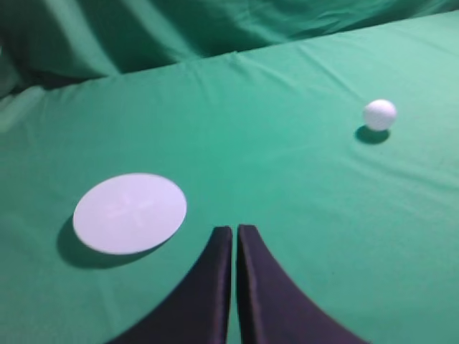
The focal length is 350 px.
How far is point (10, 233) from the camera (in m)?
0.385
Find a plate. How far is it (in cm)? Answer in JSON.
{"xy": [130, 213], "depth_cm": 38.7}
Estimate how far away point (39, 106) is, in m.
0.626
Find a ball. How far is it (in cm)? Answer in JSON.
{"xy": [379, 115], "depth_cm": 45.2}
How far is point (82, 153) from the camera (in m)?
0.498
